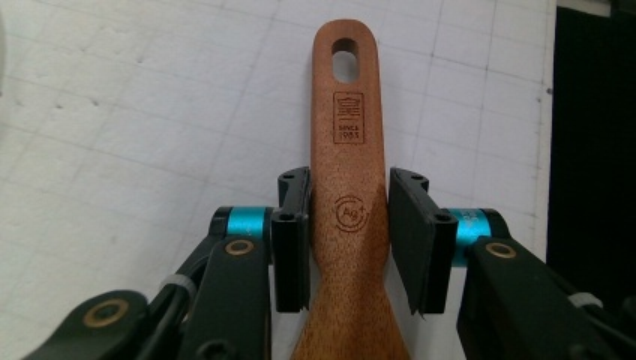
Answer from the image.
**Which one is less deep in the scene, the wooden spatula seen at 348,203 or pixel 492,200?**
The wooden spatula seen at 348,203.

**Which one is less deep in the scene, pixel 185,300 or pixel 276,159?**
Pixel 185,300.

**Which one is less deep in the scene, pixel 26,338 or pixel 9,113?**
Pixel 26,338.

**Depth estimate for pixel 303,251, please.**
7.4 cm.

**How far is the wooden spatula seen at 348,203 away from pixel 492,200?**
6.3 cm.

